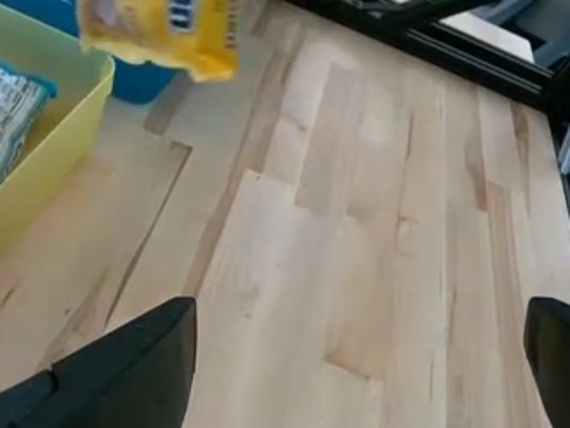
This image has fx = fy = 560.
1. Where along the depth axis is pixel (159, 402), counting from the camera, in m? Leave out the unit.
0.087
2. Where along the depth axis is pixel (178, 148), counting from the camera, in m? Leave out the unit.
0.440
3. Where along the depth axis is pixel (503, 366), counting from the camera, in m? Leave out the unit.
0.401
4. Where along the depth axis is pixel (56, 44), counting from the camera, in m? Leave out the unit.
0.383
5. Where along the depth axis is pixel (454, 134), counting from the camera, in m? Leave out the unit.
0.580
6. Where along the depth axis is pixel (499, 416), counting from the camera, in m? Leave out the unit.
0.373
